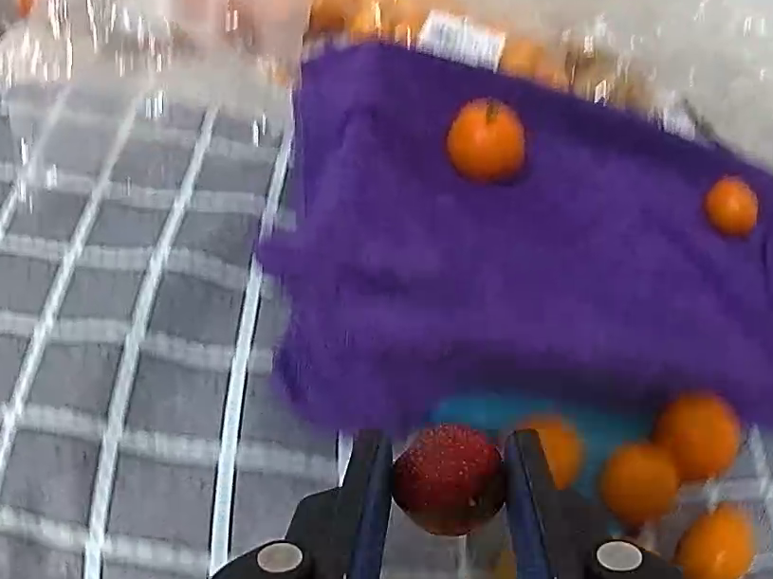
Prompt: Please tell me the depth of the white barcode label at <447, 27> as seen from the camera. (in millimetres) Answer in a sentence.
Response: The z-distance from the camera to the white barcode label at <447, 27> is 376 millimetres.

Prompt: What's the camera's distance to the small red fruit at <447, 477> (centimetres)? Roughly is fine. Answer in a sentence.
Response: The z-distance from the camera to the small red fruit at <447, 477> is 11 centimetres.

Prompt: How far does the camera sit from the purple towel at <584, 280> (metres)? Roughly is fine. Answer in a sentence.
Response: The purple towel at <584, 280> lies at roughly 0.30 metres from the camera.

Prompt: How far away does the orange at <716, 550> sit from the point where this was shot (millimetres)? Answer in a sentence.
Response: The distance between the lens and the orange at <716, 550> is 200 millimetres.

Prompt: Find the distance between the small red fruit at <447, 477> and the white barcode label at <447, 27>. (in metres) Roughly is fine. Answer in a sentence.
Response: As the crow flies, the small red fruit at <447, 477> to the white barcode label at <447, 27> is 0.34 metres.

